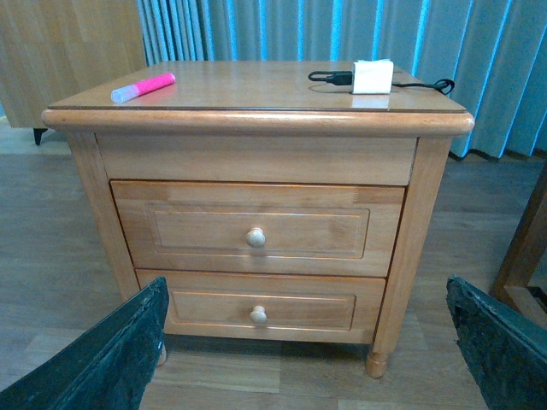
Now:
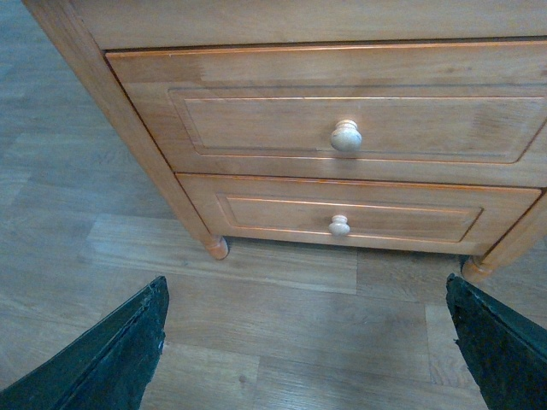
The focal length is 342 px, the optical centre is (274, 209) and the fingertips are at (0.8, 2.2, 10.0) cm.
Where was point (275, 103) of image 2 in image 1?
[212, 216]
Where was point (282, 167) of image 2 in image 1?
[215, 263]
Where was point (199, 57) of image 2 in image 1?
[168, 186]
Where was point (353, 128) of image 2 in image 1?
[260, 232]
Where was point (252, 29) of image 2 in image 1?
[201, 173]
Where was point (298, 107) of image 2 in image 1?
[226, 218]
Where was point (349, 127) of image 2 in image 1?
[257, 231]
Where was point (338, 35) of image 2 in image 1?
[247, 178]
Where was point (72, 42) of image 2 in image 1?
[91, 173]
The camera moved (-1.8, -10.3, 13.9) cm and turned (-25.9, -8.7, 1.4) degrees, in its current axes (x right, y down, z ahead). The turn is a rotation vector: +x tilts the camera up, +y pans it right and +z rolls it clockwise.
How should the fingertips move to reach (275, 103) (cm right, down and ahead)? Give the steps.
Same point in image 1: (212, 216)
Lens distortion: small
With the camera's turn undone = (212, 216) rotated by (25.9, 8.7, -1.4) degrees = (260, 54)
Parallax in y = 54 - 103 = -49 px
Pixels from centre = 54 - 209 = -155 px
Depth = (focal length * move down - pixels from centre * move ahead) / parallax = (342 * (-10.3) - (-155) * 13.9) / (-49) = (-3522.6 - (-2154.5)) / (-49) = -1368.1 / (-49) = 27.9 cm
Right of the camera = (x - centre x) * depth / focal length = (275 - 274) * 27.9 / 342 = 0.1 cm
Down from the camera = (y - centre y) * depth / focal length = (103 - 209) * 27.9 / 342 = -8.6 cm
From the fingertips = (right, down, depth) - fingertips = (0.1, -8.6, 27.9) - (0.8, 2.2, 10.0) = (-0.7, -10.8, 17.9) cm
Between the fingers? no
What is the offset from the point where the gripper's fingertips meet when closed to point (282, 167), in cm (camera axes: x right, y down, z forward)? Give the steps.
Same point in image 1: (215, 263)
Lens distortion: small
With the camera's turn undone = (215, 263) rotated by (25.9, 8.7, -1.4) degrees = (267, 106)
Parallax in y = 106 - 167 = -61 px
Pixels from centre = 106 - 209 = -103 px
Depth = (focal length * move down - pixels from centre * move ahead) / parallax = (342 * (-10.3) - (-103) * 13.9) / (-61) = (-3522.6 - (-1431.7)) / (-61) = -2090.9 / (-61) = 34.3 cm
Right of the camera = (x - centre x) * depth / focal length = (282 - 274) * 34.3 / 342 = 0.8 cm
Down from the camera = (y - centre y) * depth / focal length = (167 - 209) * 34.3 / 342 = -4.2 cm
From the fingertips = (right, down, depth) - fingertips = (0.8, -4.2, 34.3) - (0.8, 2.2, 10.0) = (0.0, -6.4, 24.3) cm
Between the fingers? no
